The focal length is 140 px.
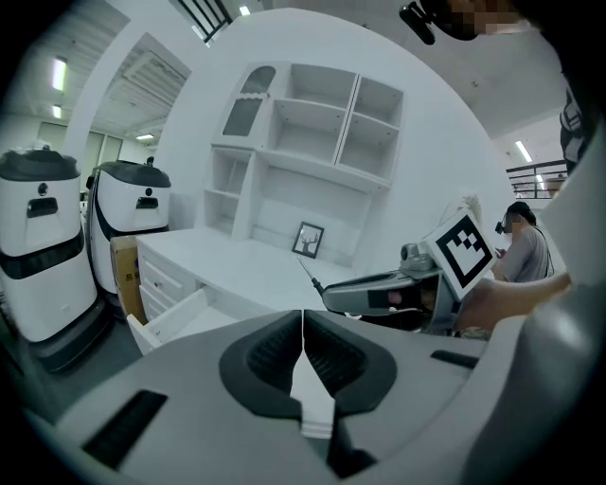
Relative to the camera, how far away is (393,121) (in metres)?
0.655

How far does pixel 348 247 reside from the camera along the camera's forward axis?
94.0cm

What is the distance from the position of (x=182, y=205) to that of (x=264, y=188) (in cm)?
80.2

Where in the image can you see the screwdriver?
(310,275)

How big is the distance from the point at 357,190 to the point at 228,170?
896mm

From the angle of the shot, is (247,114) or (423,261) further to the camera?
(247,114)

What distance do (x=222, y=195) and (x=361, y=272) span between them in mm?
1036

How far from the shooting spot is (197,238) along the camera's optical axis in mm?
653

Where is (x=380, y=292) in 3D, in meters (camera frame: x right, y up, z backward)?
(0.073, -0.049, -0.122)

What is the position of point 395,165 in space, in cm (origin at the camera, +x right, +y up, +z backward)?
(46.8, 38.3, -60.1)

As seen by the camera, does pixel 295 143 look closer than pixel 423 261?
No

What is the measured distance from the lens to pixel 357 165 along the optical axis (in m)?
0.837

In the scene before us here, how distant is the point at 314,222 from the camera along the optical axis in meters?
0.939

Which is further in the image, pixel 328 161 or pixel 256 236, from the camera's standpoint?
pixel 256 236

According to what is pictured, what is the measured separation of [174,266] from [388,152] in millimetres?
1157

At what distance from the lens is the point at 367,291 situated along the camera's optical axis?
126 millimetres

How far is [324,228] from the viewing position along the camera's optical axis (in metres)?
0.939

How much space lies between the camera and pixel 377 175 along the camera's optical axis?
81.7 cm
